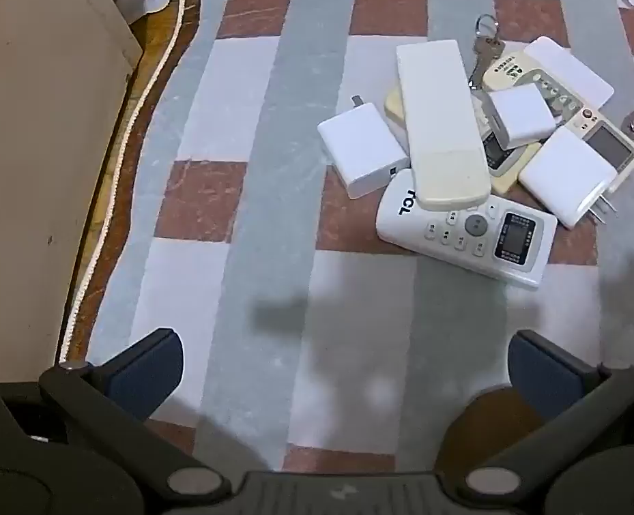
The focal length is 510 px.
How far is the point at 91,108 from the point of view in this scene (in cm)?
39.8

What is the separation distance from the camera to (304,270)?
0.361 metres

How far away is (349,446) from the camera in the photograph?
31.7cm

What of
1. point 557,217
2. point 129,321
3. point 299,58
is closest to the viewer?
point 557,217

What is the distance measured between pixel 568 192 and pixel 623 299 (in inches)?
3.46

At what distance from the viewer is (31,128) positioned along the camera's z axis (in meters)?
0.325

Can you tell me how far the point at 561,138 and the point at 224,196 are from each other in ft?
0.839

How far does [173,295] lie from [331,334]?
123mm

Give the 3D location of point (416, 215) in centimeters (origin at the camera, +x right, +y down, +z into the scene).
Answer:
(6.8, -2.8, 34.5)

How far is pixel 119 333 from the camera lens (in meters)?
0.368

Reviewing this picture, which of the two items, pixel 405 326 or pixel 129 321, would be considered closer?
pixel 405 326

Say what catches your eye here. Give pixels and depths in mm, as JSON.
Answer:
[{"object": "striped mat", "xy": [252, 121], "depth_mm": 413}, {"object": "cream remote", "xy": [439, 125], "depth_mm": 346}, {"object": "white TCL remote", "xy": [466, 230], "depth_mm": 336}]

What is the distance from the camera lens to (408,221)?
34.5cm

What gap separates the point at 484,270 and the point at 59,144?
332 millimetres

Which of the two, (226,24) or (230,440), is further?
(226,24)

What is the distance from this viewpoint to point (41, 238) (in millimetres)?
350

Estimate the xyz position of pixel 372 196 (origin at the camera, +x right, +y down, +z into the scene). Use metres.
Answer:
(0.041, -0.045, 0.372)

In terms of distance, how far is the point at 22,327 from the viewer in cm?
33.1
